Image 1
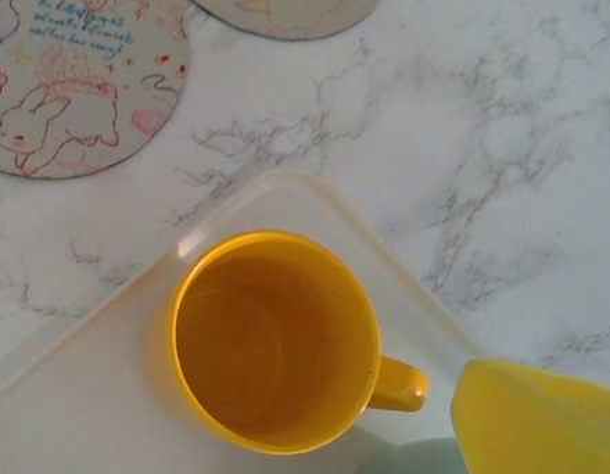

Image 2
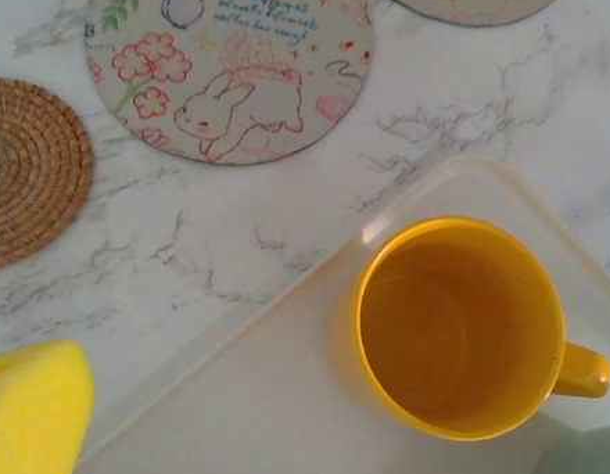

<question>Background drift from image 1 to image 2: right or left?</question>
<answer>right</answer>
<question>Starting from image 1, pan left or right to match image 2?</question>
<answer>left</answer>
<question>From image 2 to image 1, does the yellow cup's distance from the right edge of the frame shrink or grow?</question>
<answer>grow</answer>
